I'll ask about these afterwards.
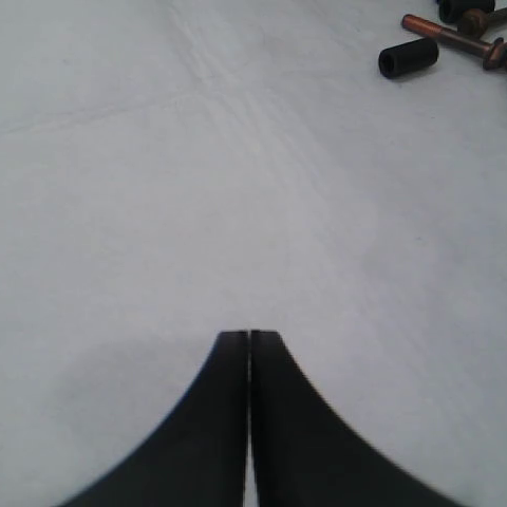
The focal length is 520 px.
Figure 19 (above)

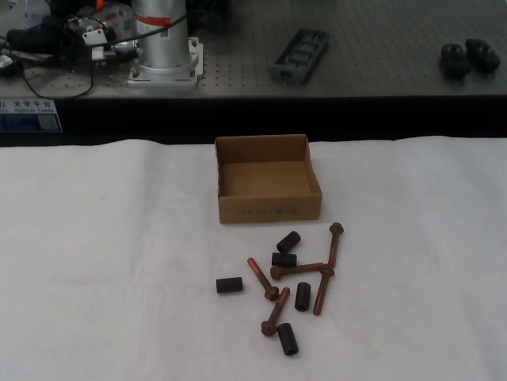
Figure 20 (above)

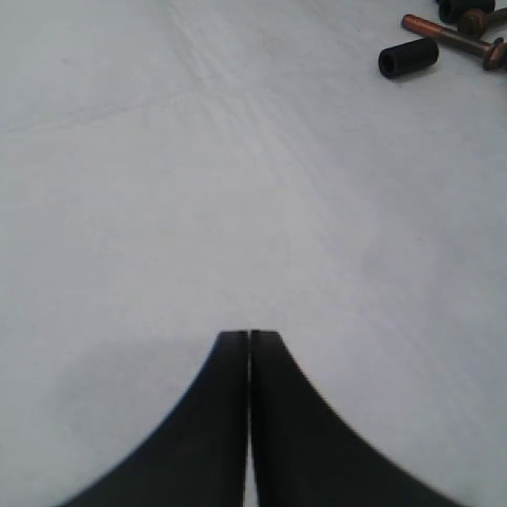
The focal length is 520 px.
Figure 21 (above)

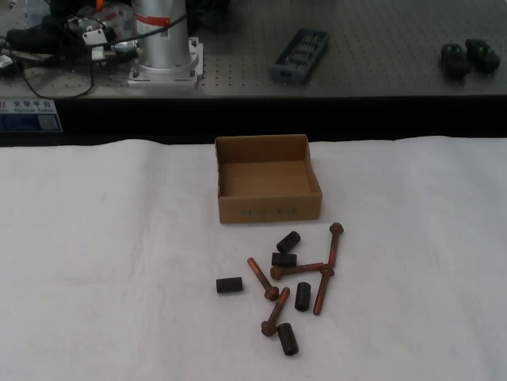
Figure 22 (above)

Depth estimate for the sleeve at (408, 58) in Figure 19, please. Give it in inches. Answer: about 13.0in
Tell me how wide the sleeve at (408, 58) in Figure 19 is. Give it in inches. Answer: about 0.8in
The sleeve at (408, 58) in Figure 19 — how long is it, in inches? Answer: about 1.5in
